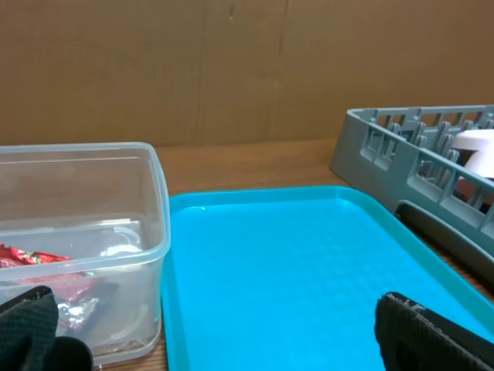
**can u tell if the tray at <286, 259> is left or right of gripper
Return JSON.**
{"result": "right"}

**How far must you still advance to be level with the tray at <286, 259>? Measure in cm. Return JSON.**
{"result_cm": 22.4}

